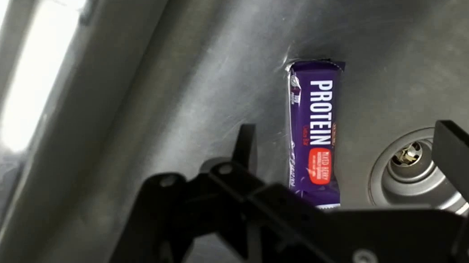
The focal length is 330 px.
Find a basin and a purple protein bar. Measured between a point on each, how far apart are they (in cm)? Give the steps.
Basin: at (436, 12), depth ≈ 26.4 cm
Purple protein bar: at (314, 74), depth ≈ 25.6 cm
Gap across the image ≈ 11.1 cm
Depth gap = 26.4 - 25.6 = 0.8 cm
Straight-line distance = √(gap across the image² + depth gap²) = √(11.1² + 0.8²) = 11.1 cm
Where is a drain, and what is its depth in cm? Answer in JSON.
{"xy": [408, 181], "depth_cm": 33.7}
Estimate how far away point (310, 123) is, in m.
0.270
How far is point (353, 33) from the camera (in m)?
0.265
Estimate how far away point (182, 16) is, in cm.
23.9
